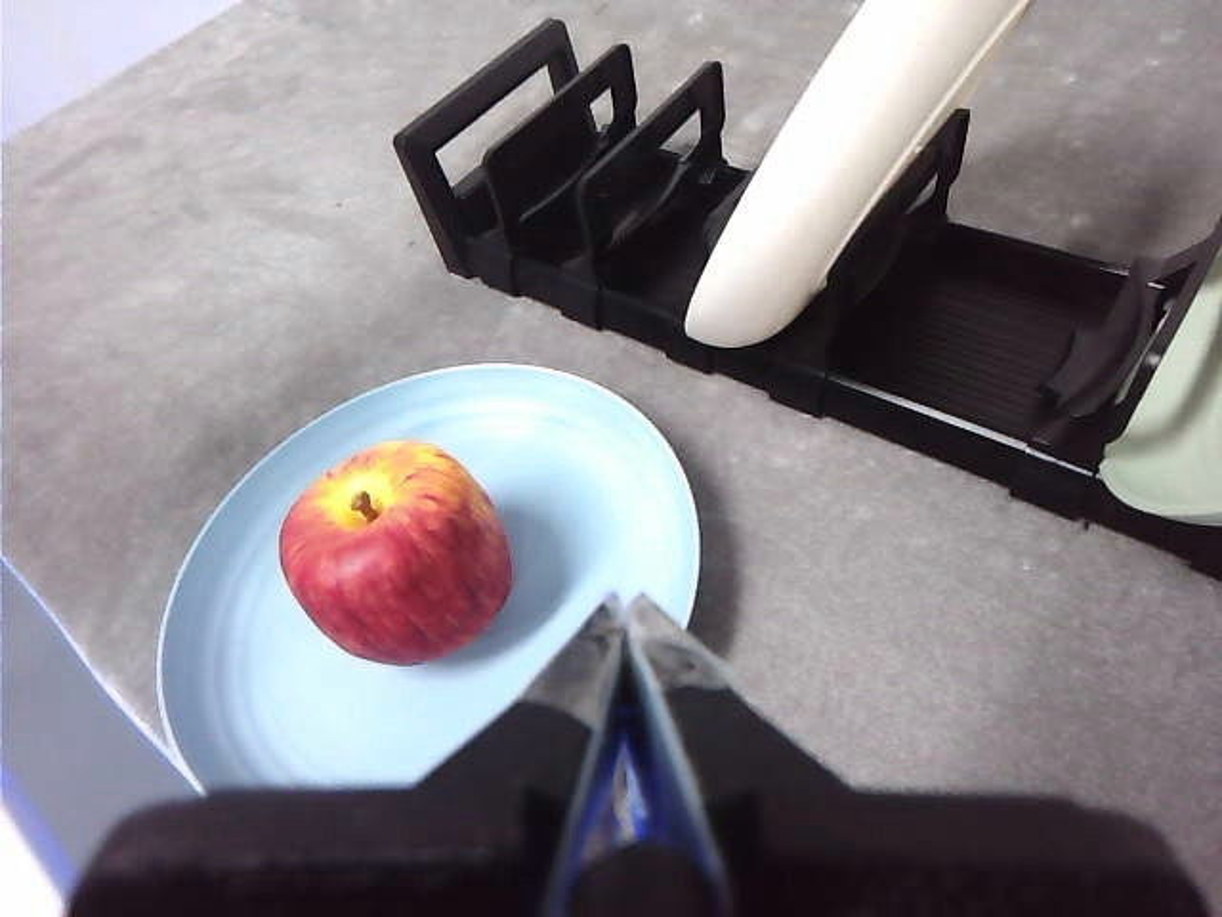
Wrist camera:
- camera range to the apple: 26.3 cm
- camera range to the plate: 34.8 cm
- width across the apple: 6.8 cm
